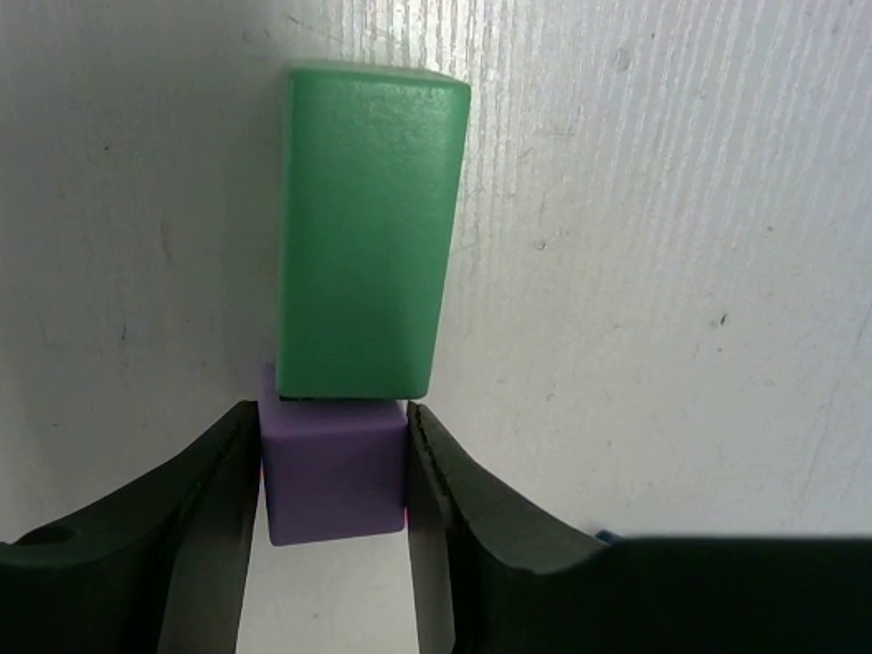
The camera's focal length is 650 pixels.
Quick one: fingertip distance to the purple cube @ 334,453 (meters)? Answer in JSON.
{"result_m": 0.02}
